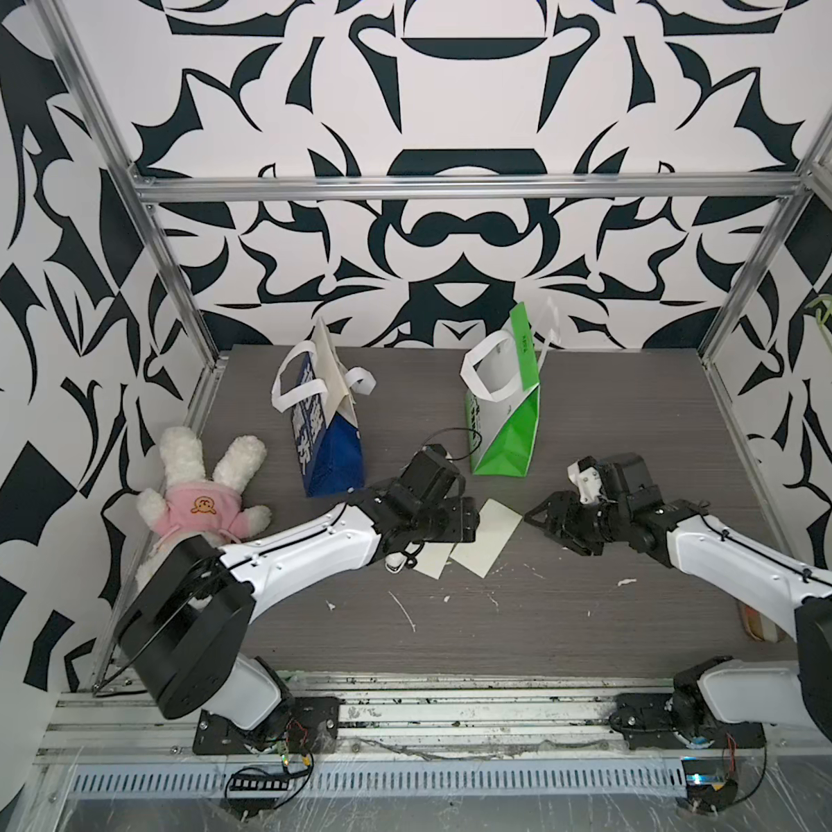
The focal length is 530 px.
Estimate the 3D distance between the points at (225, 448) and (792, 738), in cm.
99.8
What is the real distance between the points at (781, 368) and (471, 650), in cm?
79.1
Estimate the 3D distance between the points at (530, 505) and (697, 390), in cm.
49.9
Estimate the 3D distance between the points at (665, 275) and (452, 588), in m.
0.784
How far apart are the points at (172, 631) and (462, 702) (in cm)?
48.9
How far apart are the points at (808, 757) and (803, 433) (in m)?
0.518
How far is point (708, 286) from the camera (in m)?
1.142
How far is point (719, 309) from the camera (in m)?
1.187
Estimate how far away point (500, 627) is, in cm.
84.3
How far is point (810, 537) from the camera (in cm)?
94.9
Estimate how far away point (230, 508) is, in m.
0.913
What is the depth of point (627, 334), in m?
1.236
